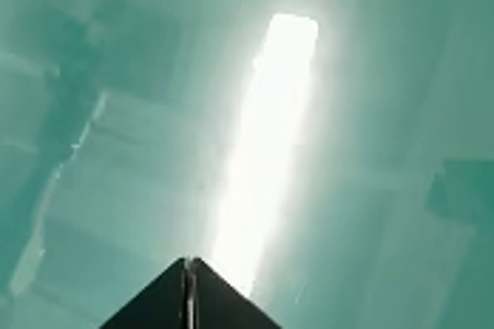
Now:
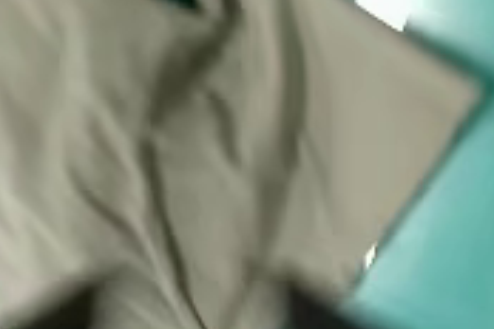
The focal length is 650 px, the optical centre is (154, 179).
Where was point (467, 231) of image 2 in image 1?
[380, 259]
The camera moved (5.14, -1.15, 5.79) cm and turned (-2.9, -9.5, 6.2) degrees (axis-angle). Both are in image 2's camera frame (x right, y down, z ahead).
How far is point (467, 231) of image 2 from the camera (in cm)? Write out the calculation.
Match in image 1: (380, 259)
Lens distortion: small
With the camera's turn undone = (380, 259) rotated by (2.9, 9.5, -6.2) degrees = (514, 198)
Shift in x = 514 - 467 = 47 px
Pixels from centre = 514 - 154 = 360 px
Depth = (focal length * move right - pixels from centre * move ahead) / shift = (650 * 5.14 - 360 * 5.79) / 47 = (3341 - 2084.4) / 47 = 1256.6 / 47 = 26.7 cm
